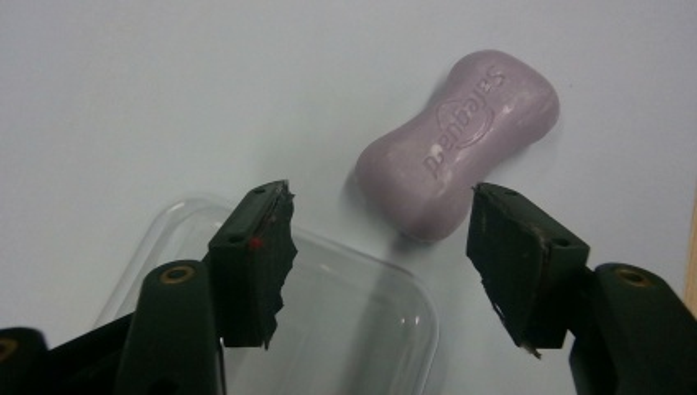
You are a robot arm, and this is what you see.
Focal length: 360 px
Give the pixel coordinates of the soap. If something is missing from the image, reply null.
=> <461, 139>
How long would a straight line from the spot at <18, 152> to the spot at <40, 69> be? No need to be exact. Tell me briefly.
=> Approximately 2 in.
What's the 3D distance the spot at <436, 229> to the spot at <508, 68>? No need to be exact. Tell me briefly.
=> approx 3 in
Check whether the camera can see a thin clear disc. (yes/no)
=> No.
